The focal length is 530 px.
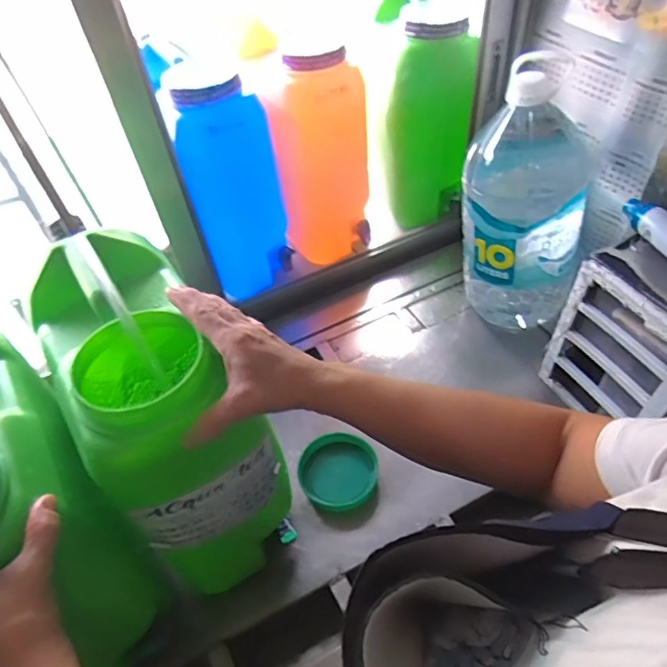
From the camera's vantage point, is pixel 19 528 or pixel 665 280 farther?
pixel 665 280

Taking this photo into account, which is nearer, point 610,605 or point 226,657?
point 610,605

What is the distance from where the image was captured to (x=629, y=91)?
76.9cm

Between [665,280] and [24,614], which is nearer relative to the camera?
[24,614]

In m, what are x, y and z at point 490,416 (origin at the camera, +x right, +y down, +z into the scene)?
(0.126, 0.067, 0.415)

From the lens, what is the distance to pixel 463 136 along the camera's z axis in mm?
1058

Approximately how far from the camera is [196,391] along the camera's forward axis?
1.453 feet

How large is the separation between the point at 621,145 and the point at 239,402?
734mm

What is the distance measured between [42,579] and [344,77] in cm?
79.5

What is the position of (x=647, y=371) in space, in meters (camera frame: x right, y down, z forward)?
(0.421, 0.051, 0.691)

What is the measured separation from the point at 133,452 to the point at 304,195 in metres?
0.71

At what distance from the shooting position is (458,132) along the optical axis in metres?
1.06

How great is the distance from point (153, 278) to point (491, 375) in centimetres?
60.9

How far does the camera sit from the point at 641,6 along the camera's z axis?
72.0cm

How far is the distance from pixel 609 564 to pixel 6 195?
1.26 m

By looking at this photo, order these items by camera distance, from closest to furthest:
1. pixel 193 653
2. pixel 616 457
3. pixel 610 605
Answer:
pixel 610 605, pixel 616 457, pixel 193 653

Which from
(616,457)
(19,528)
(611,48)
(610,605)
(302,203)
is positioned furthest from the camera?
(302,203)

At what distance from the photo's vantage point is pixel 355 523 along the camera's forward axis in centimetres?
76.8

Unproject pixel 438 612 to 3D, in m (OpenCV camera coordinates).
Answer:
(0.064, 0.170, 0.313)

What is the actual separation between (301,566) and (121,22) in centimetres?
71.7

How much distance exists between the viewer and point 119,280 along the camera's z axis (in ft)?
1.87

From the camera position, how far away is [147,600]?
600 mm

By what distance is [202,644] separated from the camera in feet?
2.14
